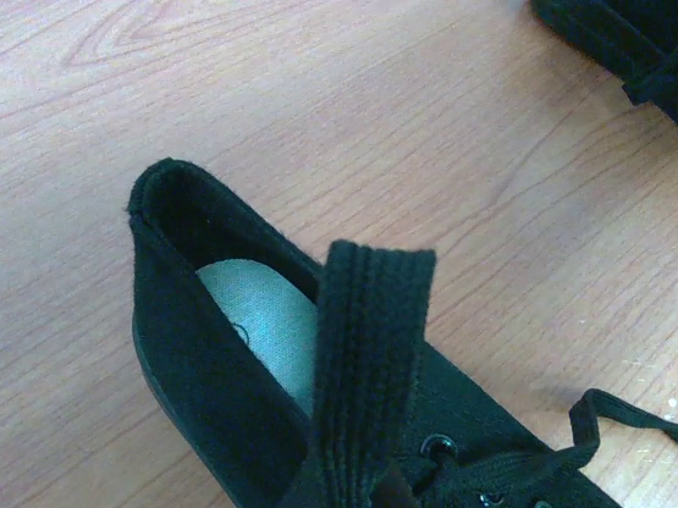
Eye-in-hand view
### Which way, left or right, is the wrong direction to pan the camera to centre the shoe at (676, 51)?
(a) left (b) right
a

### Would at least one of these be false in the camera view: 'the shoe at (676, 51) is left of the gripper', 'the gripper is right of the shoe at (676, 51)'?
(a) yes (b) no
a

### In standard image coordinates, where y grows downward, which of the insole at (269, 312) or the shoe at (676, 51) has the smaller y value?
(a) the insole (b) the shoe
b

